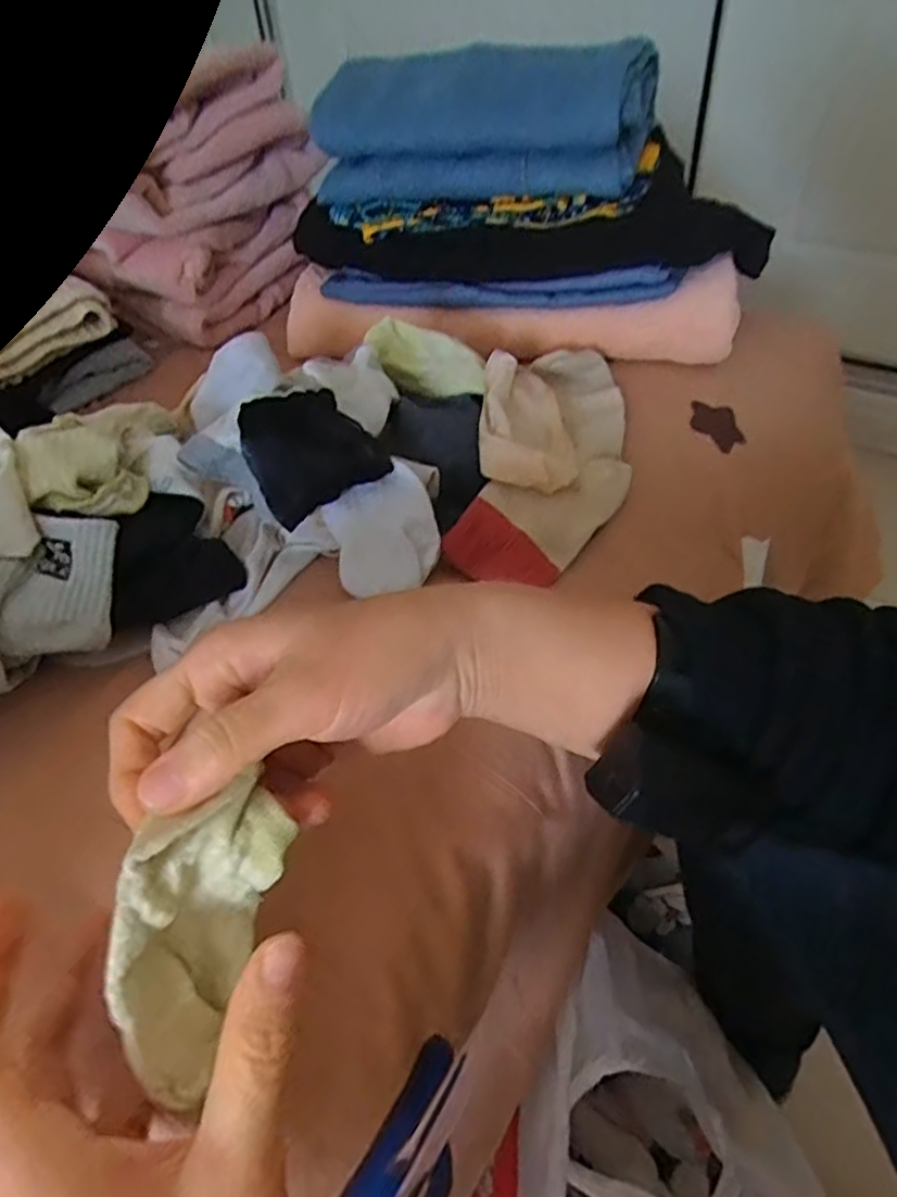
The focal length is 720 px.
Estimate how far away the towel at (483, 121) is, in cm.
52.6
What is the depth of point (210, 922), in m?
0.20
